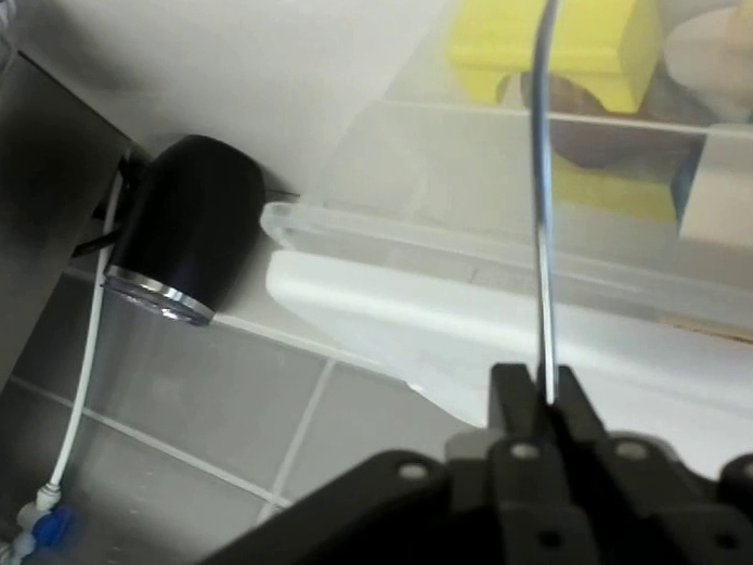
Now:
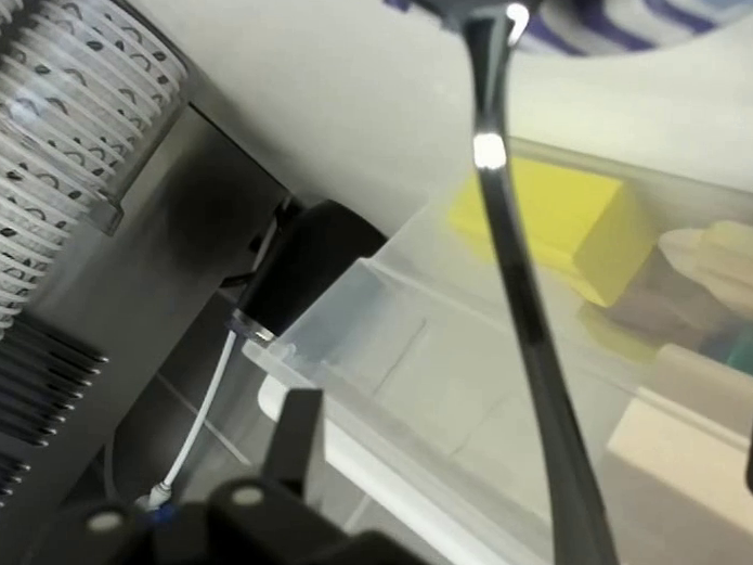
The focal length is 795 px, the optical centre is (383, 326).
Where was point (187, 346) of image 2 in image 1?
[36, 335]
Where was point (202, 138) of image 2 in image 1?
[25, 84]
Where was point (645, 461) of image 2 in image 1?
[731, 233]
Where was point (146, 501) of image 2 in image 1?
[34, 508]
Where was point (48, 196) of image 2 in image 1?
out of view
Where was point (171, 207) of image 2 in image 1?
[3, 169]
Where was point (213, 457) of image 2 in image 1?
[102, 442]
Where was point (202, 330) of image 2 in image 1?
[49, 314]
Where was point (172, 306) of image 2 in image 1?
[21, 285]
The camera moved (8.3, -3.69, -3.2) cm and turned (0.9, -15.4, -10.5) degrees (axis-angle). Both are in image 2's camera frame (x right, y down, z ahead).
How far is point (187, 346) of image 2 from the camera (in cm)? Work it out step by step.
Same point in image 1: (36, 335)
Lens distortion: small
With the camera's turn undone = (36, 335) rotated by (-0.9, 15.4, 10.5) degrees = (270, 306)
Disparity in x = 270 − 187 = 83 px
Pixels from centre = 270 − 383 = -113 px
Depth = (focal length × move right − pixels from centre × move ahead) / disparity = (795 × 8.3 − (-113) × (-3.2)) / 83 = (6598.5 − 361.6) / 83 = 6236.9 / 83 = 75.1 cm
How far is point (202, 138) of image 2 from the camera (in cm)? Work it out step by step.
Same point in image 1: (25, 84)
Lens distortion: small
With the camera's turn undone = (25, 84) rotated by (-0.9, 15.4, 10.5) degrees = (303, 76)
Disparity in x = 303 − 202 = 101 px
Pixels from centre = 303 − 383 = -80 px
Depth = (focal length × move right − pixels from centre × move ahead) / disparity = (795 × 8.3 − (-80) × (-3.2)) / 101 = (6598.5 − 256) / 101 = 6342.5 / 101 = 62.8 cm
